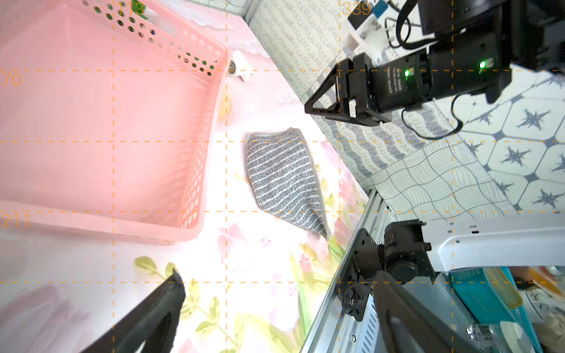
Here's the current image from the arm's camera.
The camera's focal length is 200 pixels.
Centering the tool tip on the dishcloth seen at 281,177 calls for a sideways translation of 4 millimeters to the right.
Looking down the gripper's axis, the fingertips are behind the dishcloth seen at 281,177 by 286 millimeters.
